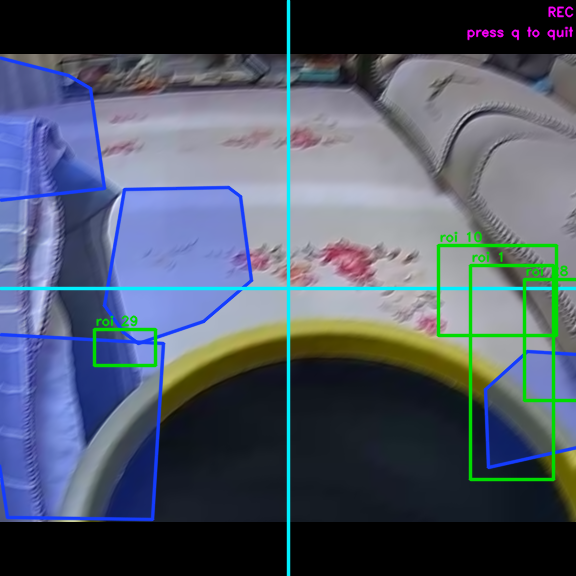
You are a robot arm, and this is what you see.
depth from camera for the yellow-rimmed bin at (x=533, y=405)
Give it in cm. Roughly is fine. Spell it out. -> Twenty-four centimetres.
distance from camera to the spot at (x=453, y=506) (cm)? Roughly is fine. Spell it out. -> Twenty-eight centimetres.
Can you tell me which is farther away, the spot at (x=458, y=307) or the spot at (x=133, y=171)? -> The spot at (x=133, y=171).
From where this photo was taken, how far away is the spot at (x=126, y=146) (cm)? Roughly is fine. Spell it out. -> One hundred sixty-eight centimetres.
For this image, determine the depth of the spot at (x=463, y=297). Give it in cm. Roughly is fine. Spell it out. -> One hundred ten centimetres.
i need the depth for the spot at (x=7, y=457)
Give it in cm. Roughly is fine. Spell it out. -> Twenty-one centimetres.
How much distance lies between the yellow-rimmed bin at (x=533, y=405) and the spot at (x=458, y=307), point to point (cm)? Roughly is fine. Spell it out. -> Eighty-six centimetres.
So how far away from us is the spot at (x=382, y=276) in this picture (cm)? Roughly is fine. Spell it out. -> One hundred thirteen centimetres.
